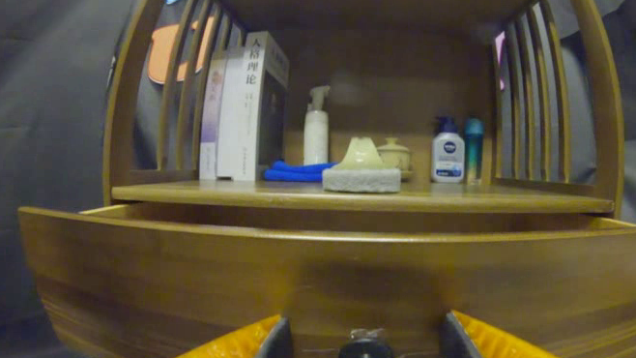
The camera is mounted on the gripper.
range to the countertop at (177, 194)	270 mm
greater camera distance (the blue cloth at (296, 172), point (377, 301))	the blue cloth at (296, 172)
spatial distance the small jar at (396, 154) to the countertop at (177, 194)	355 mm
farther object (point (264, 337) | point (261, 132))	point (261, 132)
